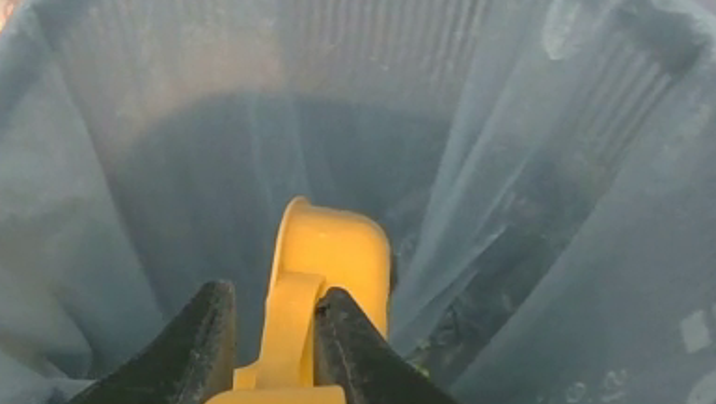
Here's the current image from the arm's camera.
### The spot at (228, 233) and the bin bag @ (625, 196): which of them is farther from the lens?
the spot at (228, 233)

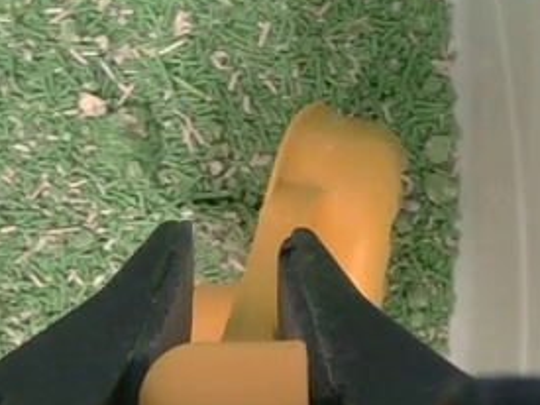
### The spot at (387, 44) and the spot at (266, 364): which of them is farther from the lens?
the spot at (387, 44)

